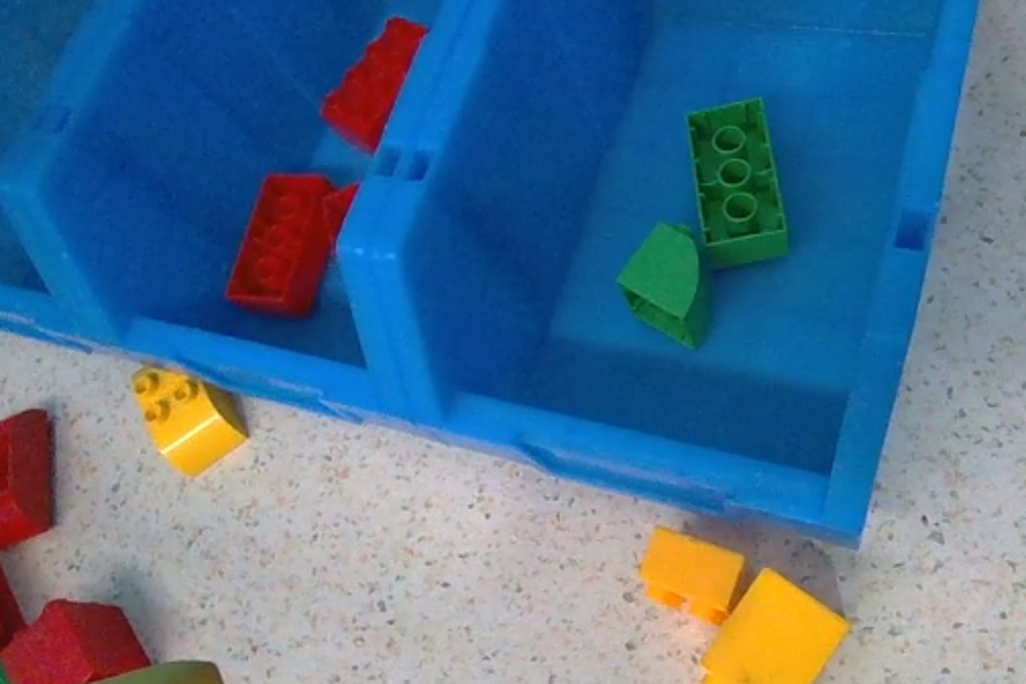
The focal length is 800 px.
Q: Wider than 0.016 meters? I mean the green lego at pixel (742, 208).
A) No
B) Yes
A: B)
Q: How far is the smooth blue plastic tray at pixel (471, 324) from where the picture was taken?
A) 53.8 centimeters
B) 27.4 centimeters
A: B)
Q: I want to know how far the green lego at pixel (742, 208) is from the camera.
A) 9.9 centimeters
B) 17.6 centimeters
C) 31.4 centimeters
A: C)
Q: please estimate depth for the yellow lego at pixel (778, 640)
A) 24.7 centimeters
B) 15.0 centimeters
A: A)
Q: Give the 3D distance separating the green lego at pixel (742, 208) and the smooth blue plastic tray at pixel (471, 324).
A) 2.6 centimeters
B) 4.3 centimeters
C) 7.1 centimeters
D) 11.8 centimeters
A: D)
